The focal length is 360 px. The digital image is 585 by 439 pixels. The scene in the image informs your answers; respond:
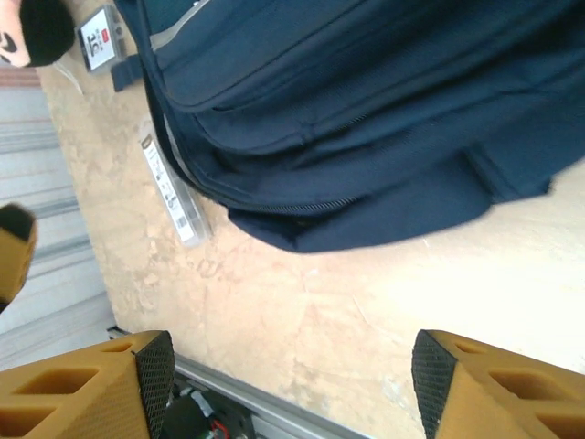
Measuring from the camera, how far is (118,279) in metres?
0.582

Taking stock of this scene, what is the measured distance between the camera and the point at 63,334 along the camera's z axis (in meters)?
0.620

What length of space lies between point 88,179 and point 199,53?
17.37 inches

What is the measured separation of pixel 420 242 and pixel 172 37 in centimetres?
18.9

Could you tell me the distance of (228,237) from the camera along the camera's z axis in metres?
0.344

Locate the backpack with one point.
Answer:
(366, 120)

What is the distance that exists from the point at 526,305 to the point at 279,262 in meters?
0.181

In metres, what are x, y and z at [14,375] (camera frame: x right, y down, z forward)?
(-0.053, 0.030, 0.067)

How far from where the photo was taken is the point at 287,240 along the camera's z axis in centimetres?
23.0

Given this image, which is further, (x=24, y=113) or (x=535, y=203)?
(x=24, y=113)

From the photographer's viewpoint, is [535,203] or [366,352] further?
[366,352]

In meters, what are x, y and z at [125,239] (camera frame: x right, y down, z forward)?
(-0.243, 0.030, 0.514)

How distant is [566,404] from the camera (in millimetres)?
59

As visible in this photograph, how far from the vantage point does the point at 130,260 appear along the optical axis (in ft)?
1.725

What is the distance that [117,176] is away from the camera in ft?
1.545

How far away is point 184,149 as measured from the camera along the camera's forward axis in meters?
0.243

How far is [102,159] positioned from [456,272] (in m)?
0.467

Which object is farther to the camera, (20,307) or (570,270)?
(20,307)
